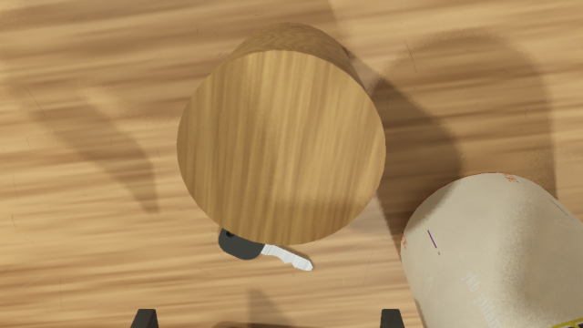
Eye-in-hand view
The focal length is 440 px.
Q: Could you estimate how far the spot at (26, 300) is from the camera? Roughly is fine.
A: Around 23cm
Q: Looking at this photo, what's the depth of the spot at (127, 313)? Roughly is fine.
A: Around 23cm
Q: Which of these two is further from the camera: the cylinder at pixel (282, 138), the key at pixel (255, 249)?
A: The key
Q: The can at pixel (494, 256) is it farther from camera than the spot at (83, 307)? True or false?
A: False
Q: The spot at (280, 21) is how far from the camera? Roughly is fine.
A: Around 17cm
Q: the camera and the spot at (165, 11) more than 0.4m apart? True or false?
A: False
